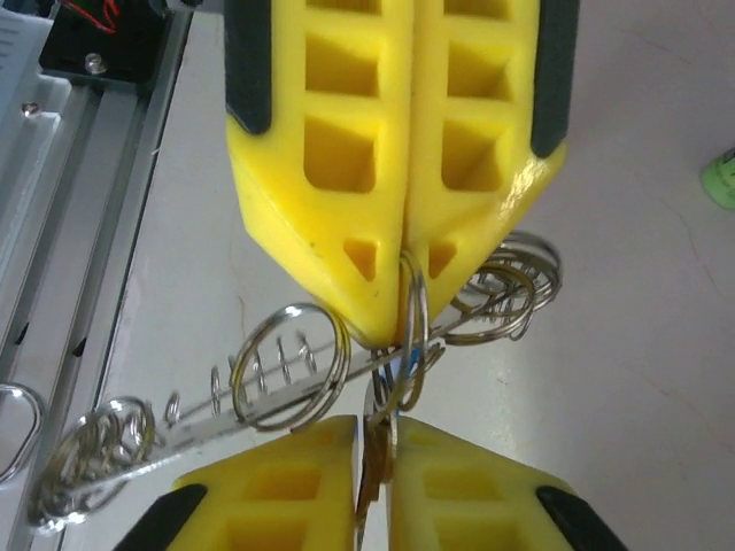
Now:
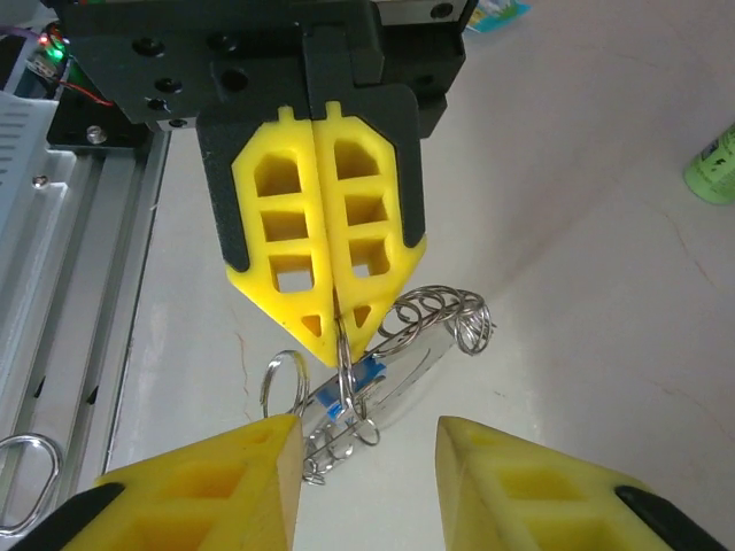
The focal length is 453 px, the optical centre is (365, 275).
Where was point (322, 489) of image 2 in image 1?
hidden
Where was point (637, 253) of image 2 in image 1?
[649, 251]
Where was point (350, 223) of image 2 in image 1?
moved
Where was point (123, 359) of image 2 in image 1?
[114, 312]
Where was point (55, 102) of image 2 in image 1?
[50, 21]
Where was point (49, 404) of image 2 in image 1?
[32, 353]
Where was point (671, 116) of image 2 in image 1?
[695, 114]
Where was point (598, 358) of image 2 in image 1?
[601, 354]
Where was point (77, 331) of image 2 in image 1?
[65, 277]
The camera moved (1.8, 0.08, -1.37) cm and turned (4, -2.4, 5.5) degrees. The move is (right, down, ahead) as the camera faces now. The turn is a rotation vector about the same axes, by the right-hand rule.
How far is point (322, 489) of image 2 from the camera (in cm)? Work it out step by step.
In image 1: hidden, so can't triangulate
Depth ~ 24.6 cm
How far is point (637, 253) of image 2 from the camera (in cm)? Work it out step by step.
In image 1: (649, 251)
Lens distortion: small
Without the rotation = (649, 251) rotated by (-4, 2.4, -5.5) degrees = (673, 254)
Disparity in x = 673 - 637 = 36 px
Pixels from centre = 673 - 365 = 308 px
Depth = (focal length * move right - pixels from centre * move ahead) / disparity = (453 * 1.8 - 308 * (-1.37)) / 36 = (815.4 - (-421.96)) / 36 = 1237.36 / 36 = 34.4 cm
